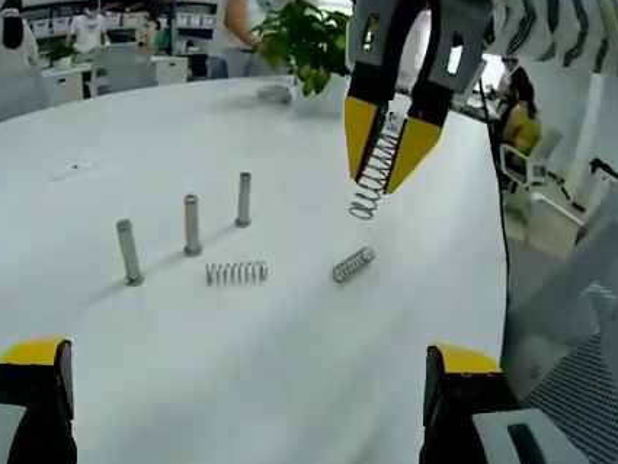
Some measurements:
Euclidean distance the surface at <31, 0> to the surface at <185, 38>:
122.0 inches
extra depth of the surface at <63, 73> over the surface at <234, 367>:
63.8 inches
the surface at <54, 175> depth estimate:
13.4 inches
Euclidean the surface at <234, 367>–the surface at <12, 160>:
22.1 inches
the surface at <12, 160> distance to camera:
14.0 inches
